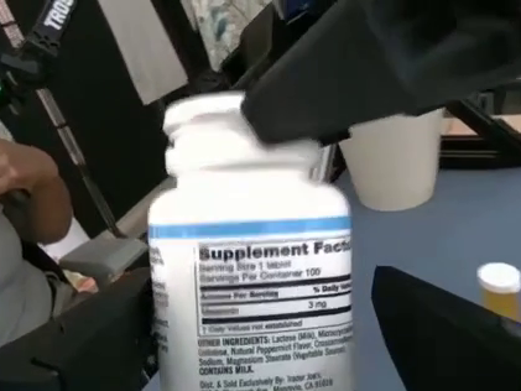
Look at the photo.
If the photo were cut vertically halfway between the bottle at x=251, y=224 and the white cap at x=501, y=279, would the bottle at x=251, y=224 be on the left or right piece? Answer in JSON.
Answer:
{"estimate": "left"}
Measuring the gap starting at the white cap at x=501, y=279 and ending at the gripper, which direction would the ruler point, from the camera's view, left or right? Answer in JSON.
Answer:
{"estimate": "left"}
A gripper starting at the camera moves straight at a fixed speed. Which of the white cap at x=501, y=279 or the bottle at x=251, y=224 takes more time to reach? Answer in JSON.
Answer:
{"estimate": "the white cap"}
